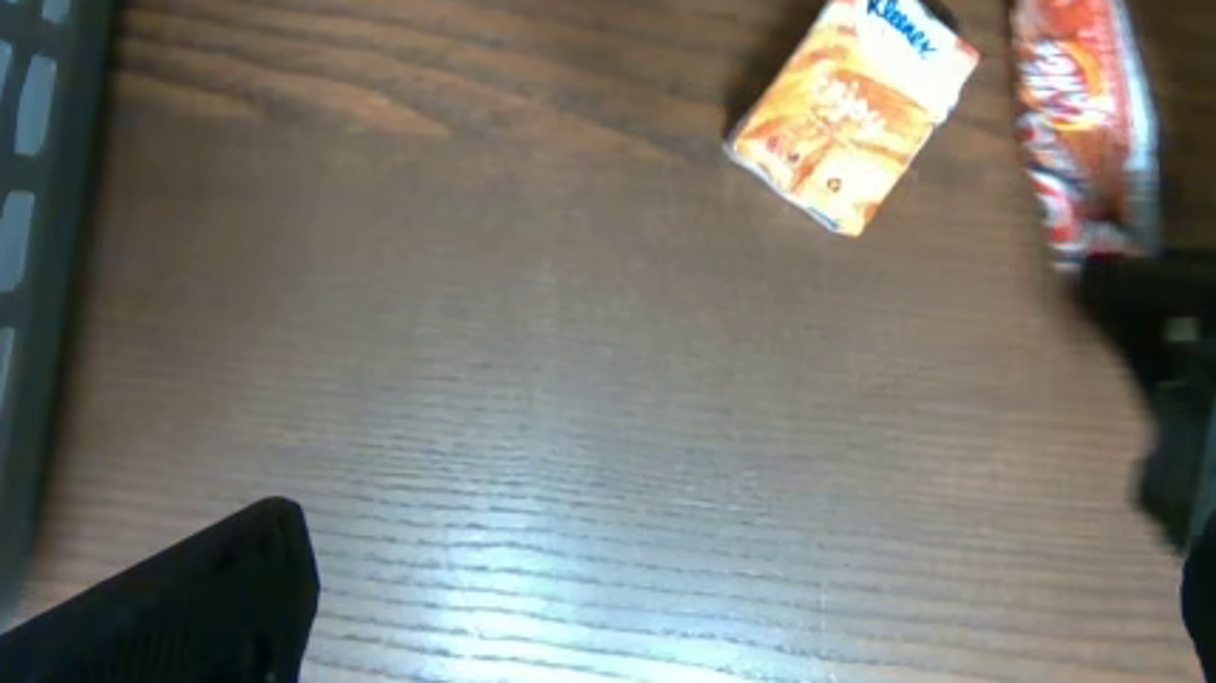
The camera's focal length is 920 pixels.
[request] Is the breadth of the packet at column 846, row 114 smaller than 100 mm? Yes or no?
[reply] yes
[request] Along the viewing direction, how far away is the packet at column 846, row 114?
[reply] 289 mm
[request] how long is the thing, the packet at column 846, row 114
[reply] 74 mm
